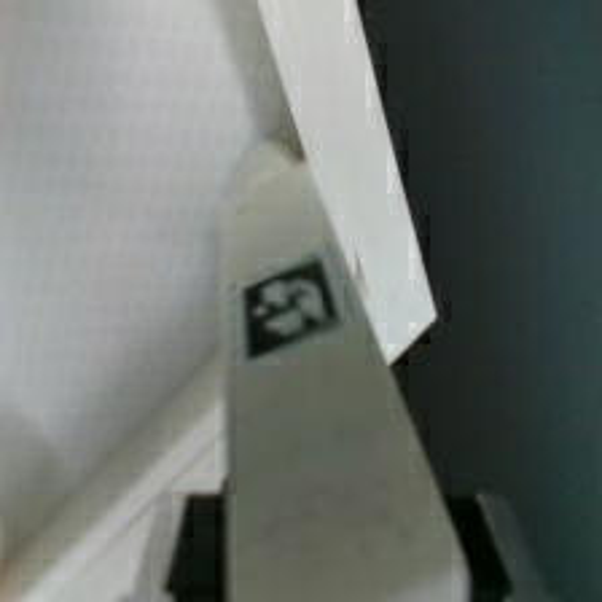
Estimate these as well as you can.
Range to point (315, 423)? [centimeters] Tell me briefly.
Estimated at 8.7 centimeters.
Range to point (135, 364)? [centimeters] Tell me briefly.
Estimated at 18.7 centimeters.
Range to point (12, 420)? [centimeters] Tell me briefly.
Estimated at 18.7 centimeters.
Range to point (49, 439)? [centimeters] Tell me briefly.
Estimated at 19.1 centimeters.
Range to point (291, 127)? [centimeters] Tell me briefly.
Estimated at 16.6 centimeters.
